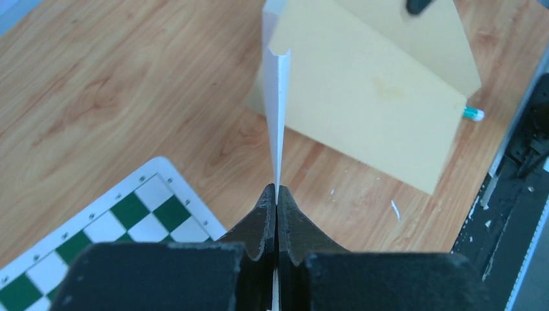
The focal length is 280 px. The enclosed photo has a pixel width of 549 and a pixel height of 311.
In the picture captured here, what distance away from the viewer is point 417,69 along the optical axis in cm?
25.6

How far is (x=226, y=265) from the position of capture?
3.2 centimetres

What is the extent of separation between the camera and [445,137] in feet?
0.950

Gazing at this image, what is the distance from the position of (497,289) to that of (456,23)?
1.391 feet

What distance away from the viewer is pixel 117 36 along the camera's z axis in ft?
1.305

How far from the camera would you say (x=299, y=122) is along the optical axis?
22.0 cm

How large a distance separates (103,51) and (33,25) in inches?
3.70

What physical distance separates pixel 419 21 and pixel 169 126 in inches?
12.66

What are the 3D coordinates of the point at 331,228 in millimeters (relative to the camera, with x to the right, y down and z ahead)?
(76, 102, 409)

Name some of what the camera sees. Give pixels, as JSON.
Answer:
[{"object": "cream paper letter", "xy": [278, 110]}]

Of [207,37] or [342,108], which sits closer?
[342,108]

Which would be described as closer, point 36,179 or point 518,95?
point 36,179

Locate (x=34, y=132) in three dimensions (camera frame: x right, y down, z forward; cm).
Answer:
(-31.6, -3.3, 35.7)

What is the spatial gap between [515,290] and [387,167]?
1.269 feet

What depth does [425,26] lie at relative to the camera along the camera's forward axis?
239mm

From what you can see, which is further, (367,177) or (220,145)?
(367,177)

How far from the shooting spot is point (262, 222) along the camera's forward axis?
0.094 meters

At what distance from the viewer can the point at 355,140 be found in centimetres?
24.3
